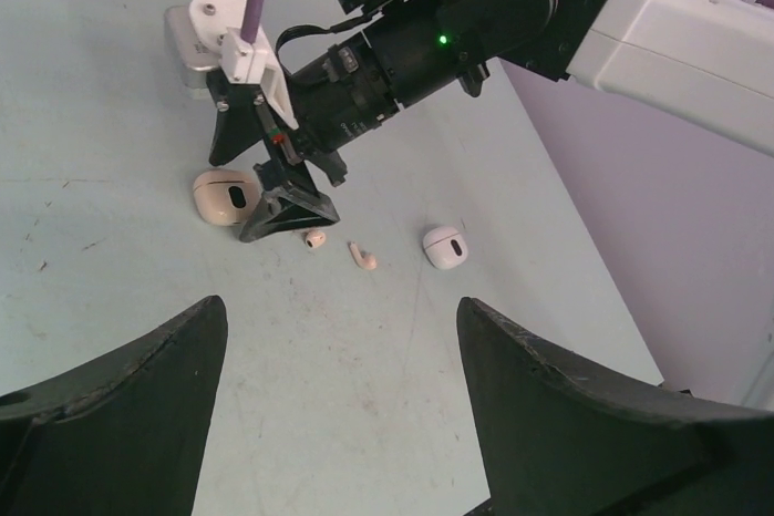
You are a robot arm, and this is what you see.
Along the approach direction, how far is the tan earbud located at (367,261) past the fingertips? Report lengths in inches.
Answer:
7.5
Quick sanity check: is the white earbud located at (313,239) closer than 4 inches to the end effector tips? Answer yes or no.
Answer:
no
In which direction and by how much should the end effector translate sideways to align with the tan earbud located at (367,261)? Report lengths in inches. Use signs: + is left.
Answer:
-0.9
